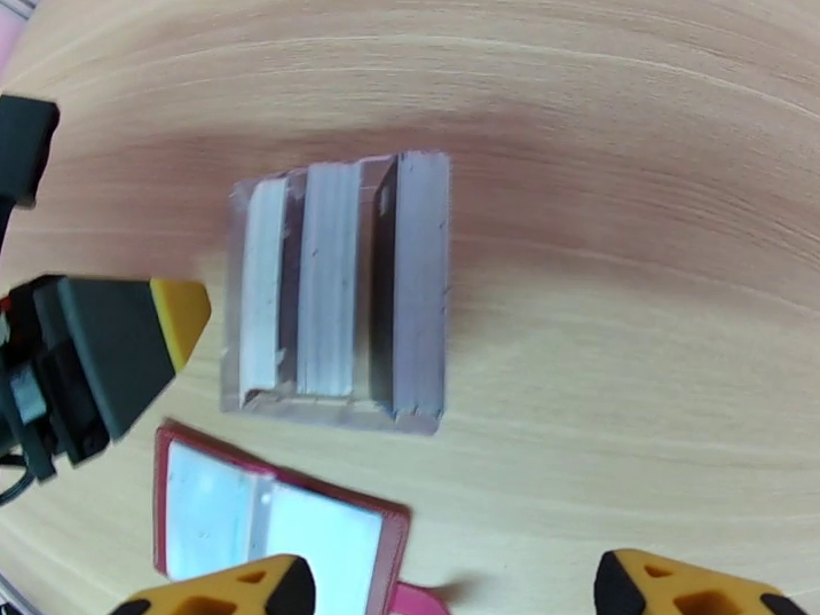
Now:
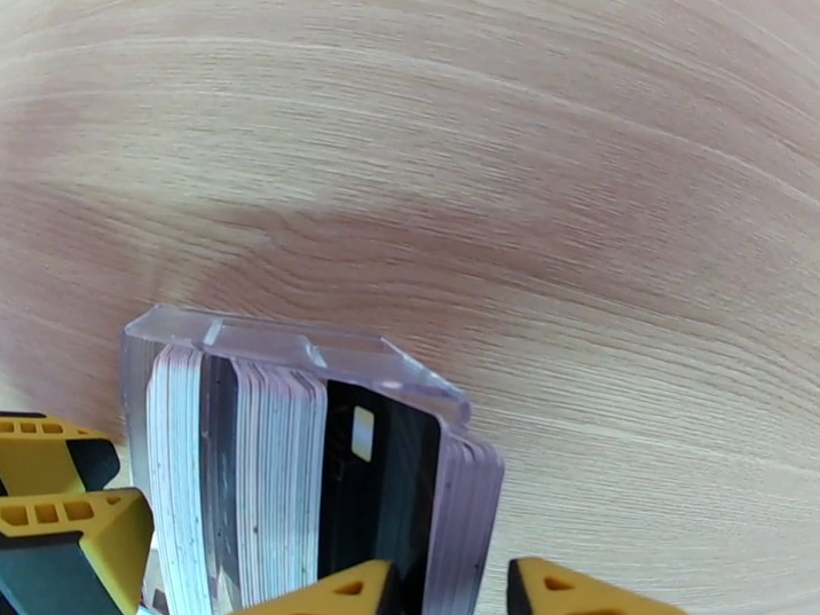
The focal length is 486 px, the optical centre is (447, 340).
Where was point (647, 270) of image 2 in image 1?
[605, 140]
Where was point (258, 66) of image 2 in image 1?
[326, 52]
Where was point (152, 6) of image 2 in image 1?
[244, 24]
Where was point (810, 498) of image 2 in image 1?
[817, 338]
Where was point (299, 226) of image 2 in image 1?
[362, 138]
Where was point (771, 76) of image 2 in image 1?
[688, 9]
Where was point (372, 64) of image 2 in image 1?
[401, 42]
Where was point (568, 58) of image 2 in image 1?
[528, 22]
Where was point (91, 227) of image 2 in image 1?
[208, 161]
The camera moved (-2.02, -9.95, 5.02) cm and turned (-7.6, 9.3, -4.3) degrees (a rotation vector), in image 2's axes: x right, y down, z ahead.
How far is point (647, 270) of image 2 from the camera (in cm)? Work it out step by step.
Same point in image 1: (605, 140)
Lens distortion: too large to triangulate
Depth by eye ≈ 16.5 cm
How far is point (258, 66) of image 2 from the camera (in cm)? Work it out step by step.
Same point in image 1: (326, 52)
Lens distortion: too large to triangulate
Depth by eye ≈ 14.7 cm
